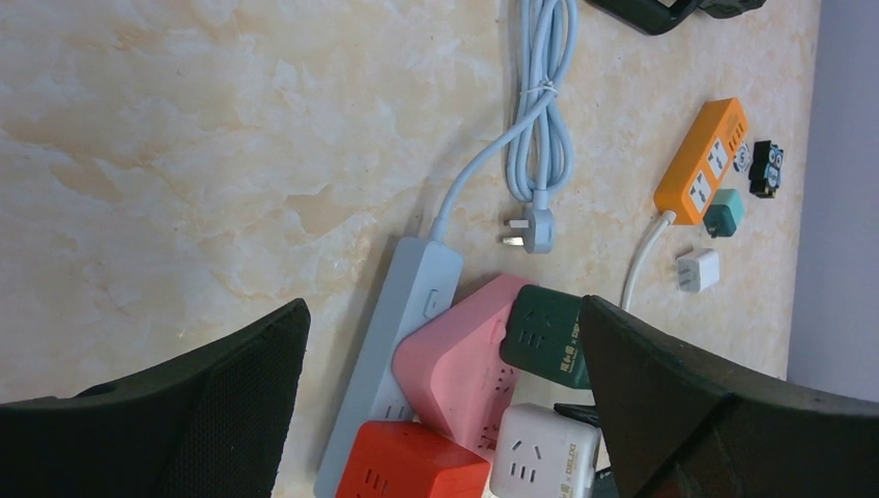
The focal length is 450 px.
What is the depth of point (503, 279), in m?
0.329
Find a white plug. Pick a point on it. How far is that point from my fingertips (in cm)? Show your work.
Where the fingertips would meet: pixel (446, 307), depth: about 14.9 cm
White plug: pixel (547, 443), depth: about 27.5 cm
Forward = object depth - fingertip depth = 27.5 - 14.9 = 12.6 cm
Right of the fingertips: about 6.2 cm
Down from the fingertips: about 10.1 cm
Distance = sqrt(forward^2 + right^2 + down^2) = sqrt(12.6^2 + 6.2^2 + 10.1^2) = 17.3 cm
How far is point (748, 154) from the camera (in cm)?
59.1
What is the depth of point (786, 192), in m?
0.669
